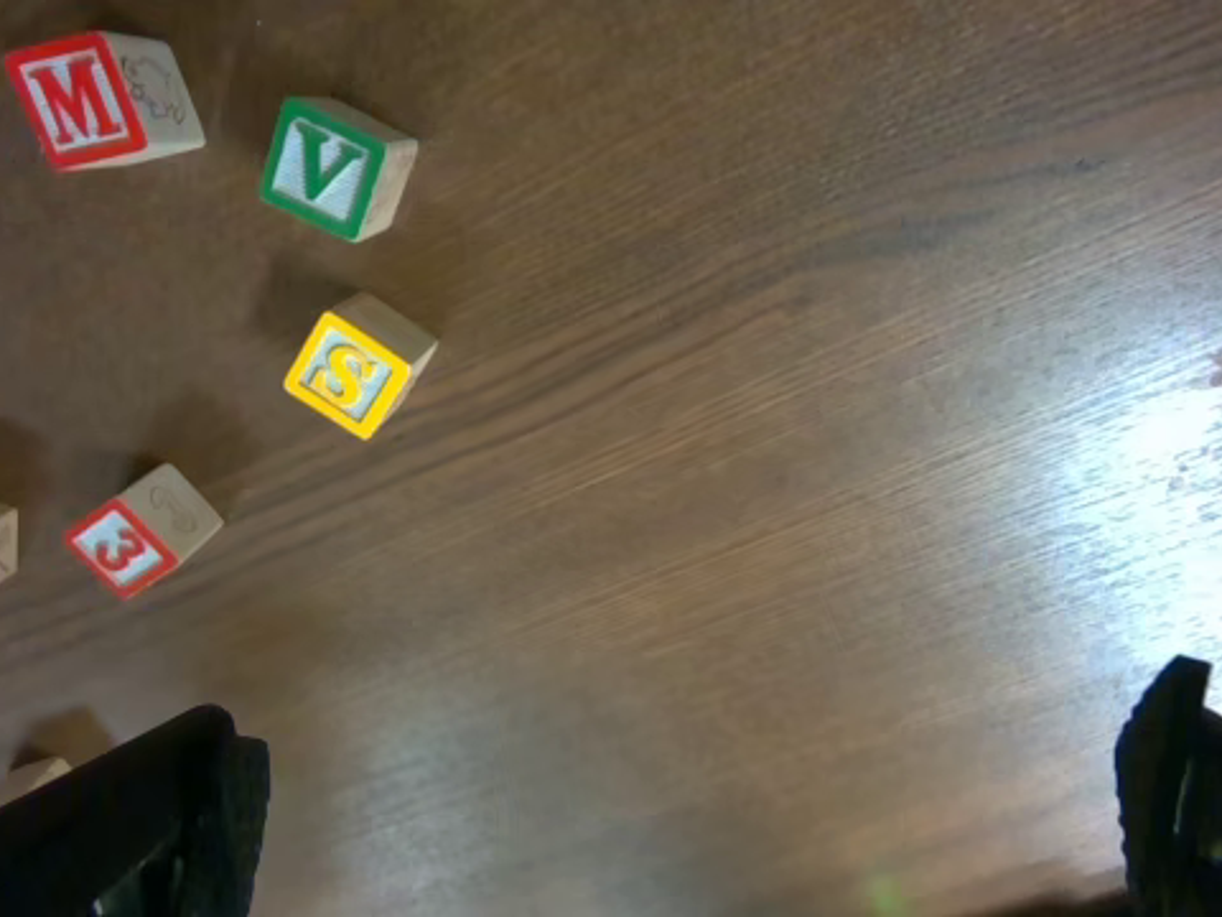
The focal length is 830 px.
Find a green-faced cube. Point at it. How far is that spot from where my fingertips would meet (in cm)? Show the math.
Where the fingertips would meet: at (647, 760), depth ≈ 9.5 cm
Green-faced cube: at (342, 156), depth ≈ 22.6 cm
Forward = object depth − fingertip depth = 22.6 − 9.5 = 13.1 cm
Right of the fingertips ≈ -8.4 cm
Down from the fingertips ≈ -11.8 cm
Straight-line distance = √(forward² + right² + down²) = √(13.1² + (-8.4)² + (-11.8)²) = 19.5 cm
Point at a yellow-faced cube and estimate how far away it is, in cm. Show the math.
Pixel: (365, 355)
Opposite edges: (326, 414), (392, 311)
Size in the image = √((392 − 326)² + (414 − 311)²) = 122 px
Real size ≈ 3.9 cm
Depth = focal length × real size / size in the image = 830 × 3.9 / 122 = 26.5 cm
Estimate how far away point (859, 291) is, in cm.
26.6
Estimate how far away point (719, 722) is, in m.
0.34
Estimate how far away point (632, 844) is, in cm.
36.7
